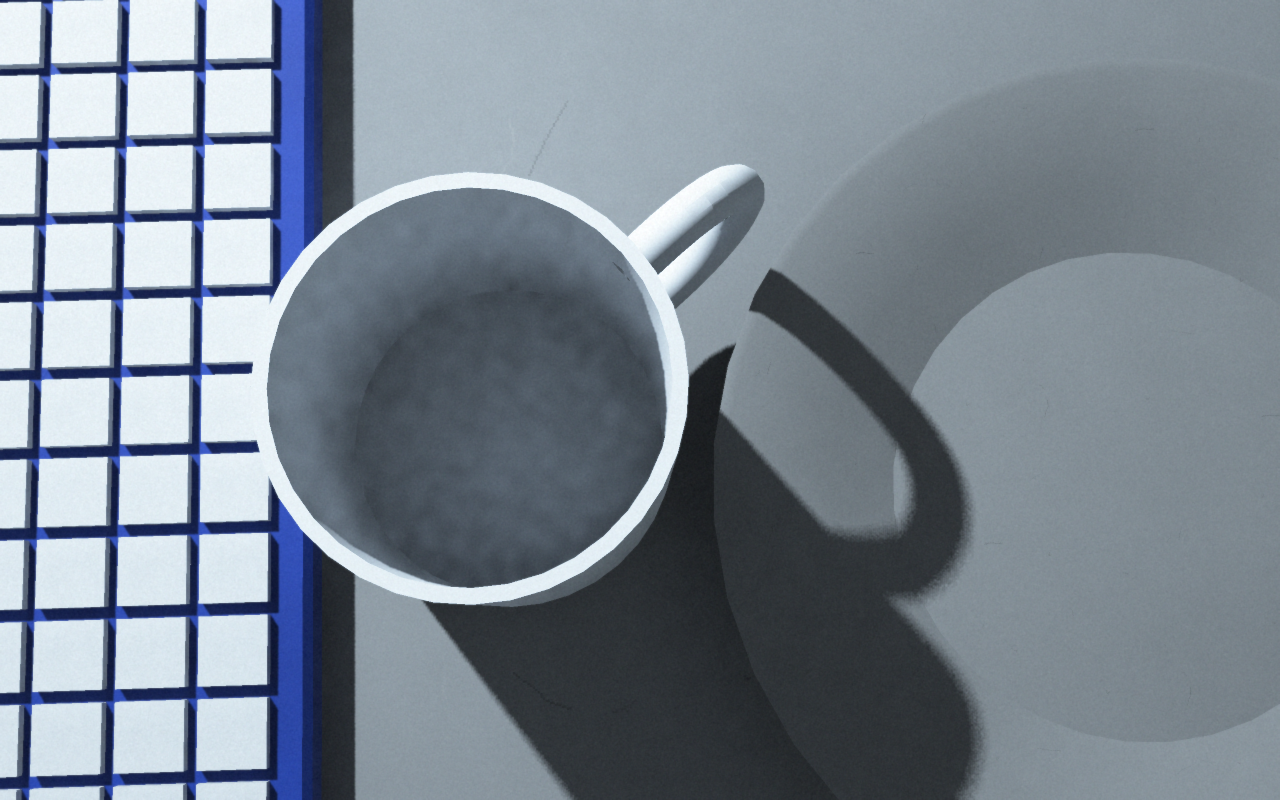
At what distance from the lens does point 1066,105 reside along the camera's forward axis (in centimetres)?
35.5

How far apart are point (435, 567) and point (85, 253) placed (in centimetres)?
11.3

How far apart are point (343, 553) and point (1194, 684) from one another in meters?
0.210

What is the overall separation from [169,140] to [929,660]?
225 mm

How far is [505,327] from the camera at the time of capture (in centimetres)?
35.9

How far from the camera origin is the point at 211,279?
34.7cm

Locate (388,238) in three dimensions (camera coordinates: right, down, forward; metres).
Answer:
(-0.051, -0.033, 0.291)

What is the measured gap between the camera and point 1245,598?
0.351m

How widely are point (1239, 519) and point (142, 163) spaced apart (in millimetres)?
282

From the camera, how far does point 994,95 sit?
0.353m

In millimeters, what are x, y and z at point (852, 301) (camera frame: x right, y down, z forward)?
(52, -24, 352)

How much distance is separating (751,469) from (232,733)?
135 mm

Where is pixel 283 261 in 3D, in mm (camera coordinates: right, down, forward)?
(-87, -34, 351)

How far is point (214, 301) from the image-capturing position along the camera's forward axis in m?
0.346

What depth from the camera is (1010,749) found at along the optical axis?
1.119 ft

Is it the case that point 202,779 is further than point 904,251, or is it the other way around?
point 904,251

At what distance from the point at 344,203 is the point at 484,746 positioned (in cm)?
14.0

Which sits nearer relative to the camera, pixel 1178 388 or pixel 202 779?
pixel 202 779

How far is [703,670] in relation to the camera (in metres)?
0.351

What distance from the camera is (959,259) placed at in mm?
358
